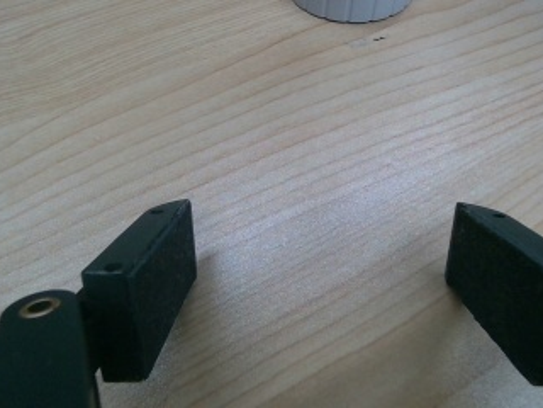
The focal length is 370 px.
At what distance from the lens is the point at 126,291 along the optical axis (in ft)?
0.235

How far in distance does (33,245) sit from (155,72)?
0.116 m

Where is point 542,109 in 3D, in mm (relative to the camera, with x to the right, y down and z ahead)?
(155, -54, 202)

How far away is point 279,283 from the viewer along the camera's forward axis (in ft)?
0.512

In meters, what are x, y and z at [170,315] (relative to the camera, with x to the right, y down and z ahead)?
(-0.025, 0.028, 0.093)

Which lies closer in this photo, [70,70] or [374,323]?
[374,323]

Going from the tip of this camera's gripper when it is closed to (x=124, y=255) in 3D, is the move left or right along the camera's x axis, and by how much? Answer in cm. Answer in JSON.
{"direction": "left", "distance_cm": 4.5}

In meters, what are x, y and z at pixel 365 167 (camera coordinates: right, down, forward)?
(0.048, -0.019, 0.187)

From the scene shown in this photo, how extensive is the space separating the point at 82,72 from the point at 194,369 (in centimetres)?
17.5

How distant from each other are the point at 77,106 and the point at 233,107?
0.272ft

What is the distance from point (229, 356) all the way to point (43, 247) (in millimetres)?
91

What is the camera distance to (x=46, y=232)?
0.162m

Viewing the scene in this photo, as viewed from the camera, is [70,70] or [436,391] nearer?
[436,391]

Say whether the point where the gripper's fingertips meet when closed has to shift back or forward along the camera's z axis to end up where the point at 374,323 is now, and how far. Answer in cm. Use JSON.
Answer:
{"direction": "forward", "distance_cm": 3.3}

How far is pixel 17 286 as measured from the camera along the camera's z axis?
149 millimetres

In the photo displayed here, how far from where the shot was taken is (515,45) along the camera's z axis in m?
0.228

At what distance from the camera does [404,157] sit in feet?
0.621

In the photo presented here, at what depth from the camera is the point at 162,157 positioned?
0.612ft

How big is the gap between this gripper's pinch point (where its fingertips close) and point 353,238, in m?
0.061

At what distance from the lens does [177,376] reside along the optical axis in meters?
0.136

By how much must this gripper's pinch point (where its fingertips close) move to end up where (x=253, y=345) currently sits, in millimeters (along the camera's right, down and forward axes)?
(-21, 47, 30)

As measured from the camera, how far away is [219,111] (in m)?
0.207

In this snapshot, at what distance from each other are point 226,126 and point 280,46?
7.1 centimetres

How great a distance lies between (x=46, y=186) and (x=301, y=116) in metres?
0.130
